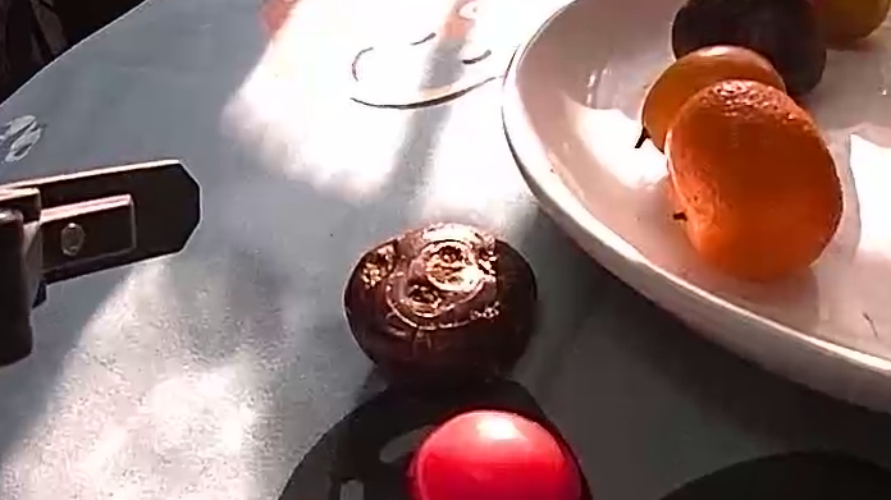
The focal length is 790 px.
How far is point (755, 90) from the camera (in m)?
0.154
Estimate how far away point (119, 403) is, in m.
0.194
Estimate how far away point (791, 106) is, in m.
0.152
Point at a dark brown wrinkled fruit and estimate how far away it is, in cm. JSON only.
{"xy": [439, 306], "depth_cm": 17.1}
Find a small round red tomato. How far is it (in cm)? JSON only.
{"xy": [501, 489], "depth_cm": 13.6}
